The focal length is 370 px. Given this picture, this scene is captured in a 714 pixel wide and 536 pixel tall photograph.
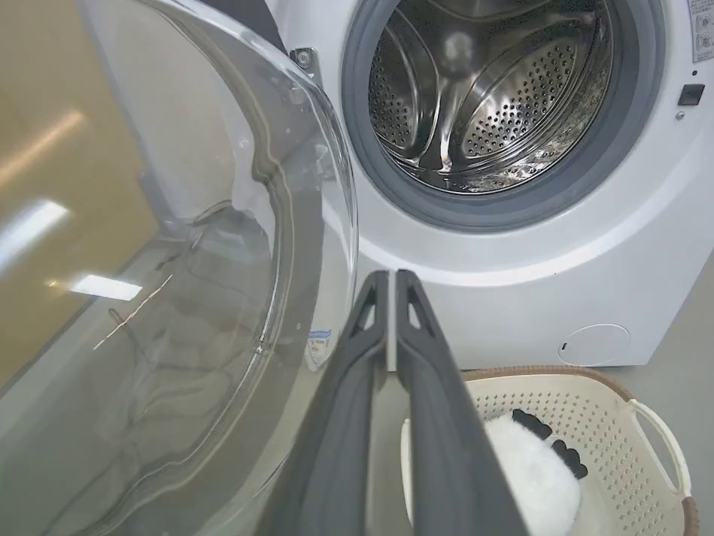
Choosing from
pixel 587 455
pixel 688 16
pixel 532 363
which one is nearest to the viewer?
pixel 688 16

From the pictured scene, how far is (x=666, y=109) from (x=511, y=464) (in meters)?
0.44

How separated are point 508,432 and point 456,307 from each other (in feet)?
0.61

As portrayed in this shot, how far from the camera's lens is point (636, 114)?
1.195 ft

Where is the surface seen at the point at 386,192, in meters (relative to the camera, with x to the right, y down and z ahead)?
(0.037, -0.096, 0.469)

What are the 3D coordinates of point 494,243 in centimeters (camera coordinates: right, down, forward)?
(19.0, -3.3, 49.4)

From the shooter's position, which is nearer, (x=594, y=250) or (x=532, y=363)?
(x=594, y=250)

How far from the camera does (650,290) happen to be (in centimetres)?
49.1

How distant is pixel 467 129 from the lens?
30.42 inches

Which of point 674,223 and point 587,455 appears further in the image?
point 587,455

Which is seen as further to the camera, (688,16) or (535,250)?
(535,250)

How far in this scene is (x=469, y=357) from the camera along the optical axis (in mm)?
627

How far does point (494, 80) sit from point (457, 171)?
7.93 inches

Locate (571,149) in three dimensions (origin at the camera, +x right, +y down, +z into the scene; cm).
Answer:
(27.3, -15.2, 43.7)

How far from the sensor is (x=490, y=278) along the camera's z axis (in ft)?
1.71

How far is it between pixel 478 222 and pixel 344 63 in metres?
0.25

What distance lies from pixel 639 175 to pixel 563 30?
389mm

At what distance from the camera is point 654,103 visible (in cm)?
36.1

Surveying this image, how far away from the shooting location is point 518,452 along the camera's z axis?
0.43 metres

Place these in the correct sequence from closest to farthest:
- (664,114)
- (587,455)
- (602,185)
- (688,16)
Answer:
(688,16)
(664,114)
(602,185)
(587,455)

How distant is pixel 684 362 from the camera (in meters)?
0.62

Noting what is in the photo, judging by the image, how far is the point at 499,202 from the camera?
477 millimetres

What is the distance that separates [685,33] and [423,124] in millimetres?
501
